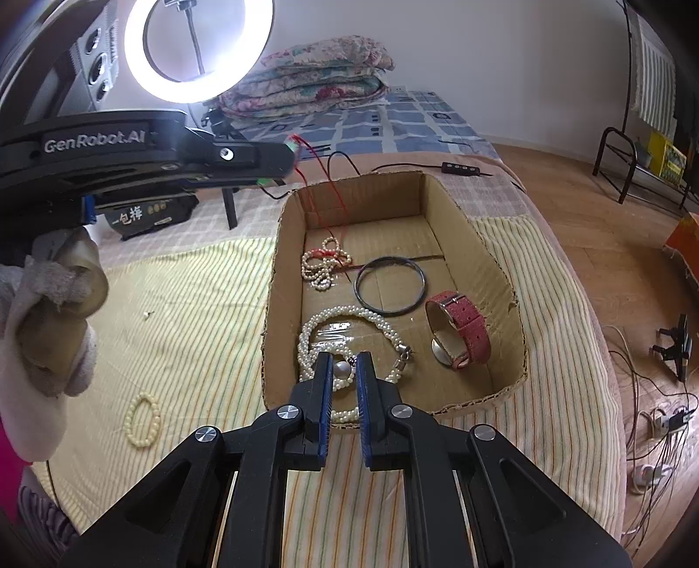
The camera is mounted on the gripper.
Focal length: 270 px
Q: I want to know how far the pearl earring at pixel (343, 369) is from the camera. Round it.
A: 21 cm
Q: For the striped blanket at pixel (183, 306) and the cardboard box at pixel (493, 271), whose distance to the camera is larger?
A: the striped blanket
Q: what depth is the spot at (391, 473) at
Round it.
A: 16 cm
Q: Estimate depth: the spot at (321, 379). Round it.
A: 9 cm
Q: Please determine whether the spot at (524, 271) is closer to the camera than the spot at (196, 423). Reply YES or NO.
A: NO
Q: Does the spot at (285, 355) sit beyond the 40 cm mark from the camera? Reply YES or NO.
A: NO
Q: In this picture, how far from the camera is the spot at (484, 309)? Round it.
A: 20 cm
